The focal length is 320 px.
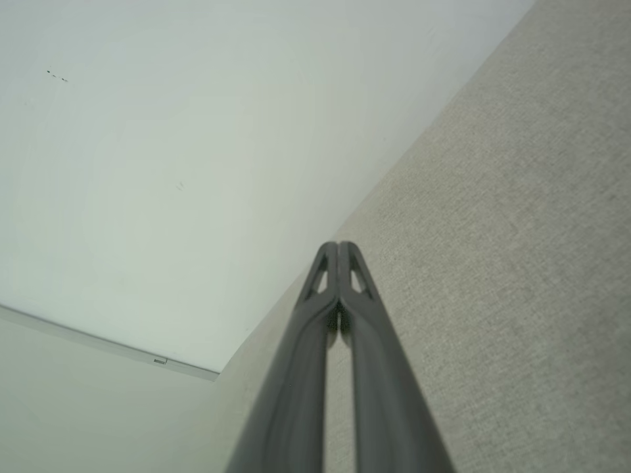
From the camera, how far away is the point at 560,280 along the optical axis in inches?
6.02

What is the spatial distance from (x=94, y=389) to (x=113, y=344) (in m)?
0.135

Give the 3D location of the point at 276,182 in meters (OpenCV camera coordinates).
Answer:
(-0.079, -0.109, 0.653)

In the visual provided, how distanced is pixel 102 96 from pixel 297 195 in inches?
15.03

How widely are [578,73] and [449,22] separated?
13.81 inches

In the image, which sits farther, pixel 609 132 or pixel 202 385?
pixel 202 385

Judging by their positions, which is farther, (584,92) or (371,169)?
(371,169)

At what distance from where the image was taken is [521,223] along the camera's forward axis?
7.36 inches

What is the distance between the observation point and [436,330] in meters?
0.208

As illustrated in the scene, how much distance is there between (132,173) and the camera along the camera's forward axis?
66.1 cm

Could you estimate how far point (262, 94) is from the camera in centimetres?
55.5

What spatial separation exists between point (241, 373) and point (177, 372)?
0.663m

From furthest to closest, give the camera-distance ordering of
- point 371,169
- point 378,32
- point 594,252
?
point 371,169, point 378,32, point 594,252

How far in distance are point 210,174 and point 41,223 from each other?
17.17 inches

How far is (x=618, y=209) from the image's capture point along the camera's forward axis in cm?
14.3

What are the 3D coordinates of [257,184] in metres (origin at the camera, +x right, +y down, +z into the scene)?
(-0.117, -0.106, 0.658)

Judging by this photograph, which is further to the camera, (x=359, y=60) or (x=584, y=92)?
(x=359, y=60)

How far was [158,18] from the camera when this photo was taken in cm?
49.6

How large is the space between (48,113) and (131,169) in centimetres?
16.4

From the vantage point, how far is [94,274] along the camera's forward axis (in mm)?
837

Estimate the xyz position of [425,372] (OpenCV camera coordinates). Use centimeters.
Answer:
(6.9, 8.6, 20.0)

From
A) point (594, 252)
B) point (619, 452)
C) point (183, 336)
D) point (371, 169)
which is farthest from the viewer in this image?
point (183, 336)

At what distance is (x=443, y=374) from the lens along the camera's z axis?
0.189 meters
